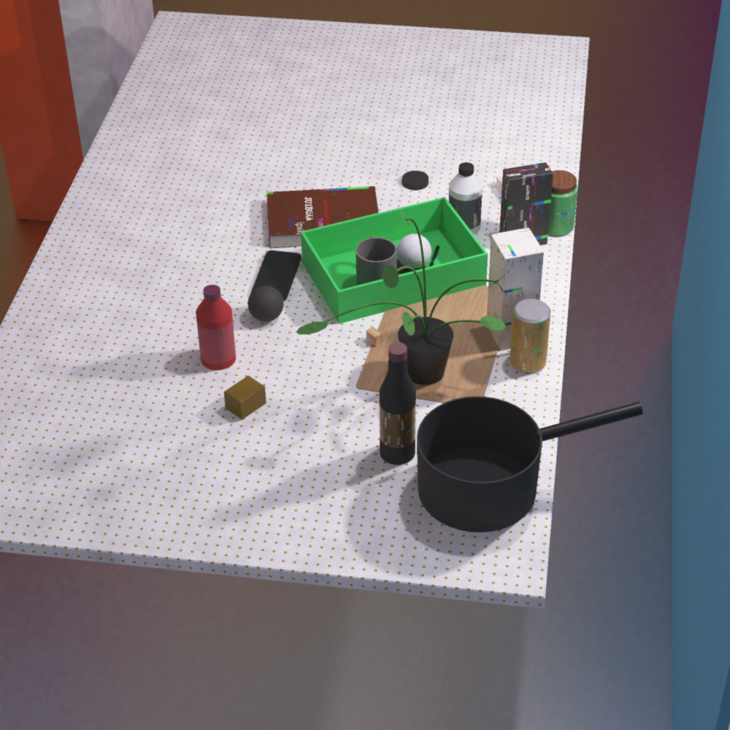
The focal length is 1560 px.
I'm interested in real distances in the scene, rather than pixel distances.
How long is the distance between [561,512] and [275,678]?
814mm

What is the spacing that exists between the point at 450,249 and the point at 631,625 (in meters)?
0.988

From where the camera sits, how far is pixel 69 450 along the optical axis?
2.646 meters

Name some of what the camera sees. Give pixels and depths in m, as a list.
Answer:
- block (374, 336): 2.825 m
- jar (563, 203): 3.025 m

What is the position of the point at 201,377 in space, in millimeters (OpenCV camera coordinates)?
(-290, 23, 2781)

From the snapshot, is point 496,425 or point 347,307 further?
point 347,307

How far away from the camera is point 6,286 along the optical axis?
4386mm

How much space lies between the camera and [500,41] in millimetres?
3658

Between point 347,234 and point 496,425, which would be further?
point 347,234

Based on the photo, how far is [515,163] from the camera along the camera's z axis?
10.750 ft

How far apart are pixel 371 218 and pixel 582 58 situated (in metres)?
0.866

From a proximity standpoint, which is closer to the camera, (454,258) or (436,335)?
(436,335)

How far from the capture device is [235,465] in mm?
2614

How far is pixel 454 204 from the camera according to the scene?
3049mm

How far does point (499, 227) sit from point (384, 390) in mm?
659

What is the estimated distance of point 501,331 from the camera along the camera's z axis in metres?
2.796

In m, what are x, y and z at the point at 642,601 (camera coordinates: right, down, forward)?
(0.620, 0.530, 3.498)

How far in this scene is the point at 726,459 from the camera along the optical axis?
8.834 feet
